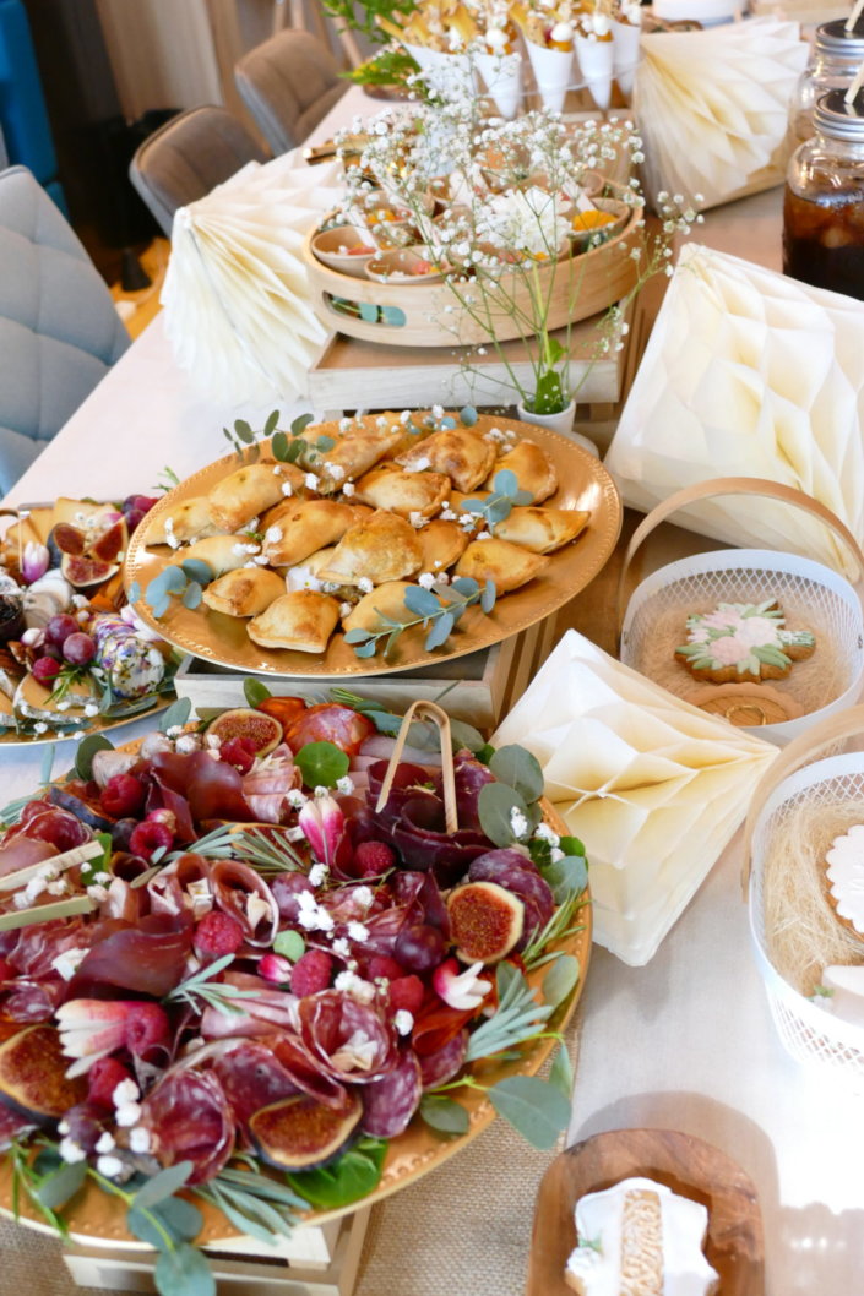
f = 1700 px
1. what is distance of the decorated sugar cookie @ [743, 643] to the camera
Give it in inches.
44.2 inches
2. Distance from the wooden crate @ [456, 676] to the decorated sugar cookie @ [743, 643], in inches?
7.8 inches
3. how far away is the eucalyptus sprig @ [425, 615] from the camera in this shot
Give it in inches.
41.7 inches
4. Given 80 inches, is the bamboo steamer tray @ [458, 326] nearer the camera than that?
yes
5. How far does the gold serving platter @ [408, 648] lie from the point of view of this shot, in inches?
41.5 inches
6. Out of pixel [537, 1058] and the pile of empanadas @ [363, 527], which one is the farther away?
the pile of empanadas @ [363, 527]
